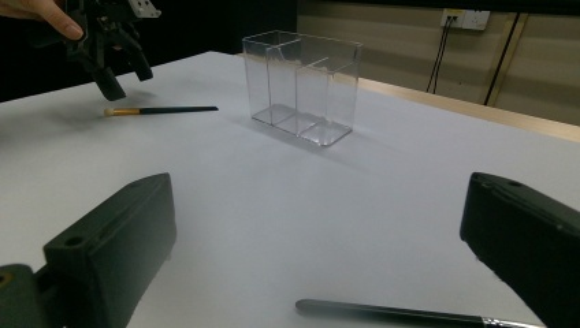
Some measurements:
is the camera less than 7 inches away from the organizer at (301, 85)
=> no
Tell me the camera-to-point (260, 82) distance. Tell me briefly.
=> It's roughly 13.8 inches from the lens.
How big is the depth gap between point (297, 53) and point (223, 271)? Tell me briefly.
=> Roughly 6.0 inches farther from the camera.
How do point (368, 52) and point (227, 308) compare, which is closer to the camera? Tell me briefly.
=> Point (227, 308) is closer to the camera.
